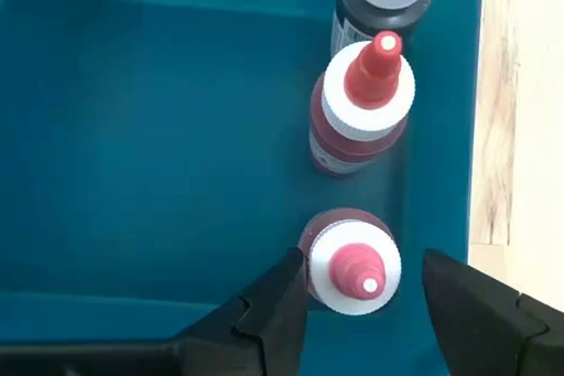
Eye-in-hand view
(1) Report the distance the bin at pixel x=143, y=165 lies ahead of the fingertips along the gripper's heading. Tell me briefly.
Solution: Looks like 9.5 centimetres.
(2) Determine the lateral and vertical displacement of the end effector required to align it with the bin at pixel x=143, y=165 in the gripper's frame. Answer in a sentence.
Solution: Shift it 11.5 centimetres to the left and 0.5 centimetres up.
